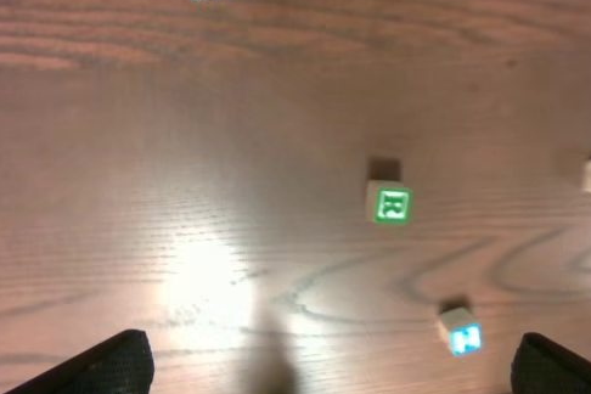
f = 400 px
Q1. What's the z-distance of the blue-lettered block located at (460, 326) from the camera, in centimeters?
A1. 38.1 centimeters

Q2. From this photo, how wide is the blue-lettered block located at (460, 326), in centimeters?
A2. 3.7 centimeters

